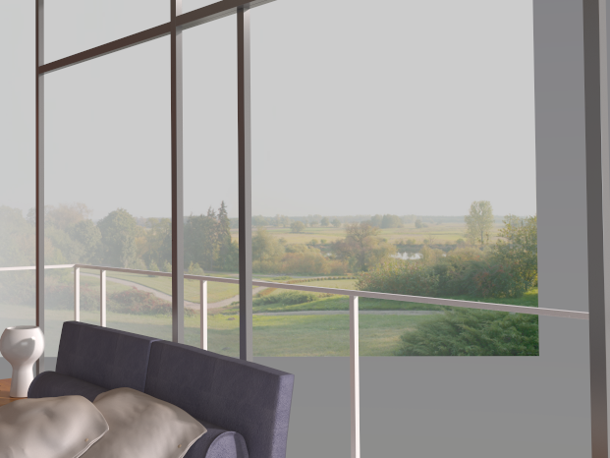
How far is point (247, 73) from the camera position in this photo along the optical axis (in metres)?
3.79

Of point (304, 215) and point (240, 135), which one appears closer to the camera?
point (240, 135)

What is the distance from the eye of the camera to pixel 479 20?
2309 cm

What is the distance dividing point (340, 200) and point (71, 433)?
66.4ft

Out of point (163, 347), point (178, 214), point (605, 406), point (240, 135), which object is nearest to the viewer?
point (605, 406)

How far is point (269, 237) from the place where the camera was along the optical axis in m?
23.1

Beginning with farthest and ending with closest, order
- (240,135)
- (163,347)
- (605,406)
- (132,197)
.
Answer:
(132,197)
(240,135)
(163,347)
(605,406)

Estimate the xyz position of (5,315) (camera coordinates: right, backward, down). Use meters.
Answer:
(-8.02, -23.03, 2.33)

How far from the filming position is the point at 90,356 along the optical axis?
12.8 ft

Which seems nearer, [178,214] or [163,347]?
[163,347]

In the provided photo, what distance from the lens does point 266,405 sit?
115 inches

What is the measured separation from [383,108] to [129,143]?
22.4ft

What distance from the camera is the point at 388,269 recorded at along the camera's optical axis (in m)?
23.2

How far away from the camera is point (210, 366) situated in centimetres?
320

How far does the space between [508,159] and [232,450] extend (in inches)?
834

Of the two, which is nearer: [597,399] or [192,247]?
[597,399]

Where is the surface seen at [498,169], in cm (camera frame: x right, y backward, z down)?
(507, -2318, -157)

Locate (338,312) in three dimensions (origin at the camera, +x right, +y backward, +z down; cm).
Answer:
(87, -2318, 218)

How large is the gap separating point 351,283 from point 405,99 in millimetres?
5058

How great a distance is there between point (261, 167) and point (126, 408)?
789 inches

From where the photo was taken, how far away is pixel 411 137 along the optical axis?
23127 mm

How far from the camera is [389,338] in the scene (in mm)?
23220

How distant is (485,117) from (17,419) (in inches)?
832
